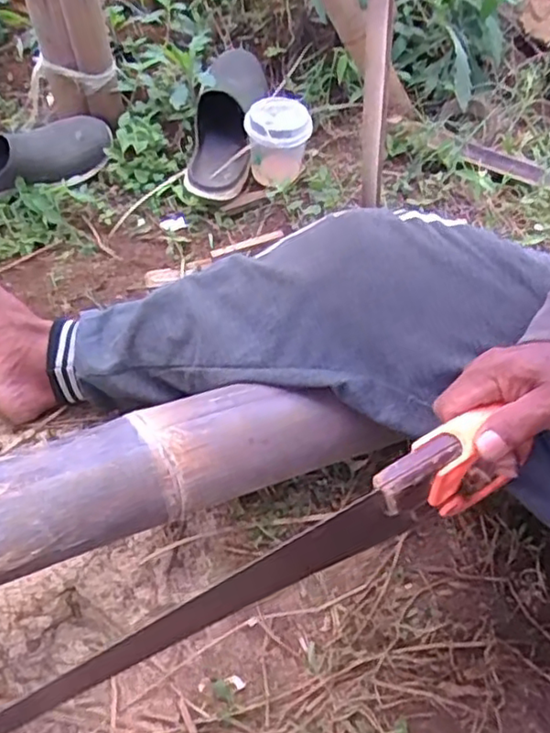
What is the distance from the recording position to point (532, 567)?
618 mm

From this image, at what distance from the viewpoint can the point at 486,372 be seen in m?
0.442

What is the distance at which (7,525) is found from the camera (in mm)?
493

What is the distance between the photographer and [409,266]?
551 mm

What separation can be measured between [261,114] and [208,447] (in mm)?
511

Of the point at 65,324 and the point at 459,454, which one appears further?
the point at 65,324

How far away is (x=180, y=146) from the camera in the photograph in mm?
967

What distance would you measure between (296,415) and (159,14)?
819 mm

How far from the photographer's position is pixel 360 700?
1.847 feet

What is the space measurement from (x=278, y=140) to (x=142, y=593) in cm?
57.5

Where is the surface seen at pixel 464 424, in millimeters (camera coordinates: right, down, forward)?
(126, 38, 436)

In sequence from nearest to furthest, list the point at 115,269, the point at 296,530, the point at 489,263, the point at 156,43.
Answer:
the point at 489,263 < the point at 296,530 < the point at 115,269 < the point at 156,43

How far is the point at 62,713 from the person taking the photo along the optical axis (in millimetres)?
571

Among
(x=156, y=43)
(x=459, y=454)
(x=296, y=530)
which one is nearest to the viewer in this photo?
(x=459, y=454)

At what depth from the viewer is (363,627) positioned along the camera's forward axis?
1.957 feet

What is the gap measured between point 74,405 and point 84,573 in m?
0.189

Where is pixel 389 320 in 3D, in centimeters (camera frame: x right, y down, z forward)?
(9.7, -4.0, 55.3)

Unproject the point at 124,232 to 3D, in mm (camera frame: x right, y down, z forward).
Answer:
(-214, -192, 919)

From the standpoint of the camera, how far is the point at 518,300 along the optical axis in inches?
20.44

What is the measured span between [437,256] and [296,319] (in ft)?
0.438

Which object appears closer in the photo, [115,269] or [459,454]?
[459,454]

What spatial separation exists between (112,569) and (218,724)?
0.170m

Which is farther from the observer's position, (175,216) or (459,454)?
(175,216)
